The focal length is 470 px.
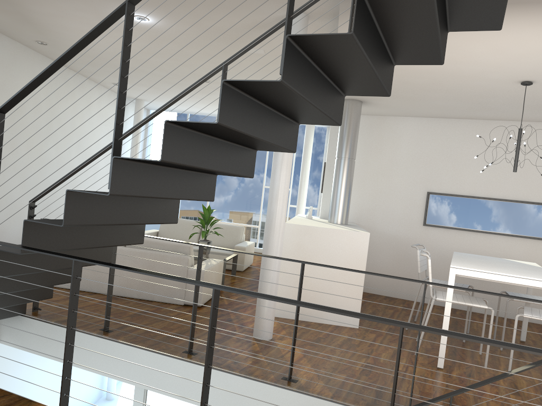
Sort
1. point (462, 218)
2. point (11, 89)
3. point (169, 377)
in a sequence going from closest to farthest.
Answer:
point (169, 377)
point (11, 89)
point (462, 218)

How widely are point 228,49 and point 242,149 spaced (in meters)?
2.25

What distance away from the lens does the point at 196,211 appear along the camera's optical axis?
8.78 meters

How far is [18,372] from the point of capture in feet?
18.5

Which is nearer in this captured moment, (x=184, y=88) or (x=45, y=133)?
(x=45, y=133)

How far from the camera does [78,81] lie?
6.30 m

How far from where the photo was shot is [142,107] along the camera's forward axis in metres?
7.77

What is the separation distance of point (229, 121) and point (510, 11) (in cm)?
174

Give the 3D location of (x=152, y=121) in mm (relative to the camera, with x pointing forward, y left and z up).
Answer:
(8817, 2233, 1768)

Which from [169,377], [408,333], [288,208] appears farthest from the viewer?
[288,208]

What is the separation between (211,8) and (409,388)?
2961 millimetres

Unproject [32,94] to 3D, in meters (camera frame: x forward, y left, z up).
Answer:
(5.38, 2.74, 1.39)

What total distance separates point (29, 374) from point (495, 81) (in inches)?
240

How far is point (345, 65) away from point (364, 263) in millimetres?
2384

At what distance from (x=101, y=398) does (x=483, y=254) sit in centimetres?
651

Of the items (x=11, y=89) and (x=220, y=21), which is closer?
(x=220, y=21)

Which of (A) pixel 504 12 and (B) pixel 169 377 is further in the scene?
(B) pixel 169 377

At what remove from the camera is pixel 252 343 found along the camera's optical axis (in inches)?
133

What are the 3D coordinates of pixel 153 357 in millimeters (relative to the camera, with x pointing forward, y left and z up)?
(3032, 758, -921)

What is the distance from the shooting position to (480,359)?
359 centimetres

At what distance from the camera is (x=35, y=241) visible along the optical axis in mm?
2280

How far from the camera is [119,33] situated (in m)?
4.33

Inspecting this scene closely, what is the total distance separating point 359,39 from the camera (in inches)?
67.3
